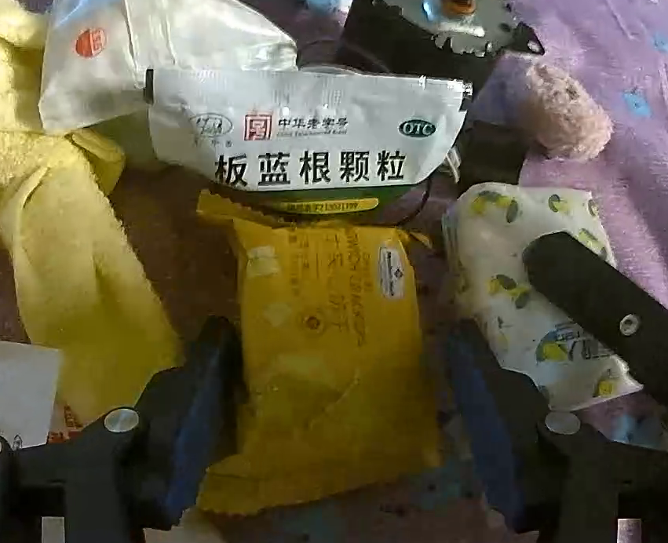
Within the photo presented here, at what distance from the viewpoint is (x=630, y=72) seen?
23.6 cm

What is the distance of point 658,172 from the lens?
20.4cm

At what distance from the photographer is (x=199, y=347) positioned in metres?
0.106

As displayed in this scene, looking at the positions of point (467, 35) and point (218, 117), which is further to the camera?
point (467, 35)

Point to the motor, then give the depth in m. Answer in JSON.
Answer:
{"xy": [416, 32], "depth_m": 0.128}

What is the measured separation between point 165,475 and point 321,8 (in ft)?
0.610

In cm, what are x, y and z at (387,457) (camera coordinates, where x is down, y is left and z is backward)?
(4.6, -1.3, -11.3)

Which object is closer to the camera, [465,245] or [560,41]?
[465,245]

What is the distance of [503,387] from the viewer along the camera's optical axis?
0.092m

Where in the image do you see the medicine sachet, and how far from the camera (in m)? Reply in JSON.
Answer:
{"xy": [308, 136], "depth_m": 0.114}

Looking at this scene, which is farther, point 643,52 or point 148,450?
point 643,52

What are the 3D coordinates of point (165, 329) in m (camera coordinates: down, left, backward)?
(0.015, 0.041, -0.113)

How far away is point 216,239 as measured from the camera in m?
0.143

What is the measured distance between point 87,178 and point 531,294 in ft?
0.404

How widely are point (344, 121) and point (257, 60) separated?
0.032 meters

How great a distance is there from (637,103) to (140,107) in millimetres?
256

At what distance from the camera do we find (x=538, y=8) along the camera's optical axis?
23.6 cm

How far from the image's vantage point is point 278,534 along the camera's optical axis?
118 mm

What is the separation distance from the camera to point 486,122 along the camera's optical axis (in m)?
0.180

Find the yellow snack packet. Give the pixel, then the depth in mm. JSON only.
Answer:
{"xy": [331, 367], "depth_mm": 110}

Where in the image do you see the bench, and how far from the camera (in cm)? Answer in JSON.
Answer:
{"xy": [644, 47], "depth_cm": 25.7}
